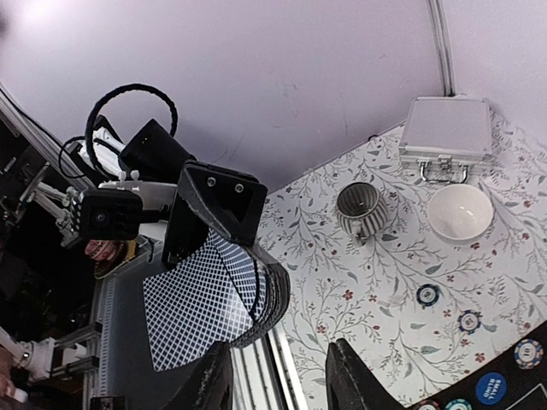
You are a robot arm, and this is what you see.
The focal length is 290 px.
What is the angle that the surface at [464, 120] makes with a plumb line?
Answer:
90°
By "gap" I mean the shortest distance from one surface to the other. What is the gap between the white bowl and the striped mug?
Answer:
7.9 cm
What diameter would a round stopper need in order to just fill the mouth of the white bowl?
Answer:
10.6 cm
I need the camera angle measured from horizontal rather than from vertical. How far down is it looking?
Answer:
41°
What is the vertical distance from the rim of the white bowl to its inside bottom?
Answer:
5.2 cm
